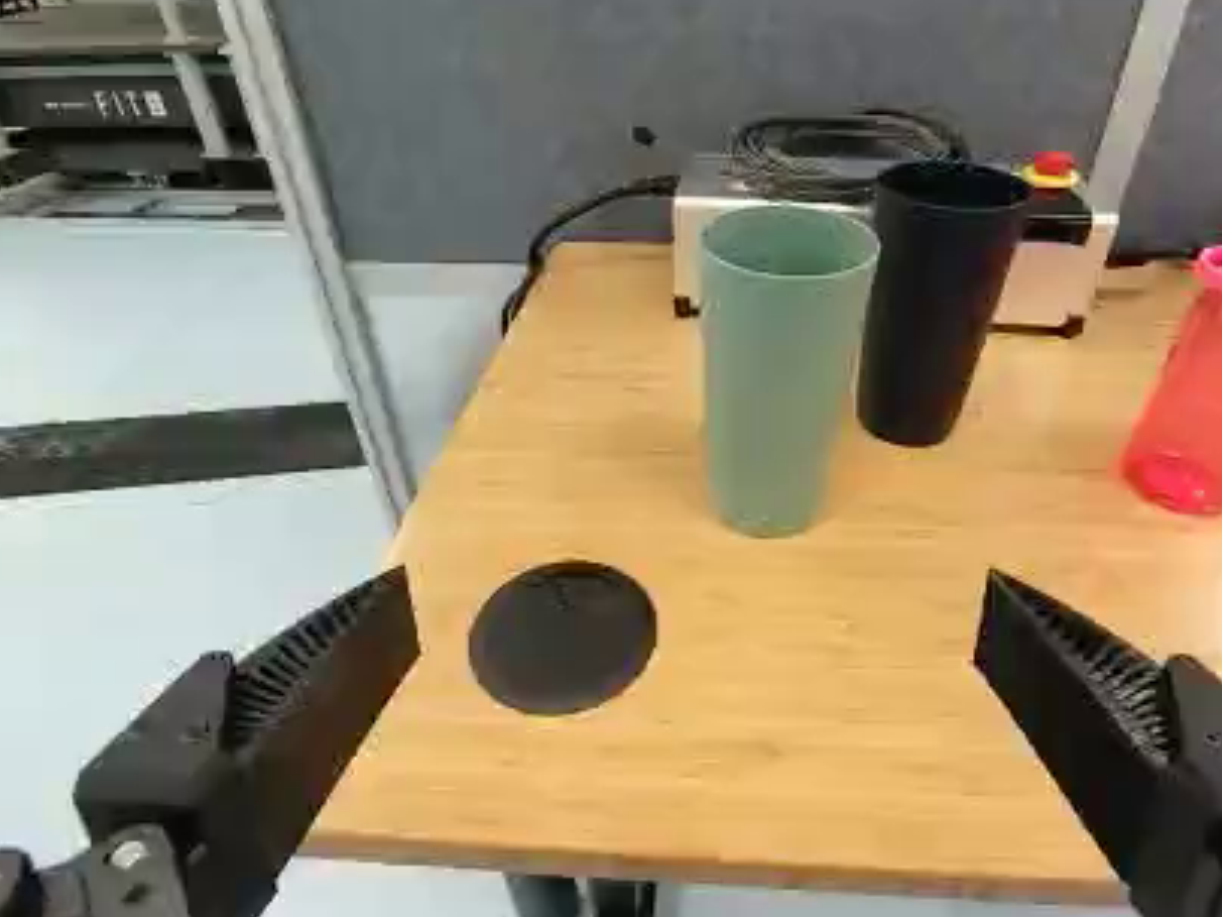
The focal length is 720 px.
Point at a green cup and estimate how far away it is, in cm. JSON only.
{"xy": [784, 379], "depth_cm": 34.6}
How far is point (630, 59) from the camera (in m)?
0.710
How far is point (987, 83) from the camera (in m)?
0.701
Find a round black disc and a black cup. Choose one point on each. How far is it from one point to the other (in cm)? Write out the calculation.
Round black disc: pixel (567, 640), depth ≈ 36.2 cm
Black cup: pixel (936, 319), depth ≈ 42.4 cm
Offset in the image plane ≈ 26.7 cm
Depth offset = 42.4 - 36.2 = 6.2 cm
Total distance = sqrt(offset in the image plane^2 + depth offset^2) = sqrt(26.7^2 + 6.2^2) = 27.4 cm
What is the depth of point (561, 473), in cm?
47.1
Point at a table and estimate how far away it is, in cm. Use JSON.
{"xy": [869, 682], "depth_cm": 34.4}
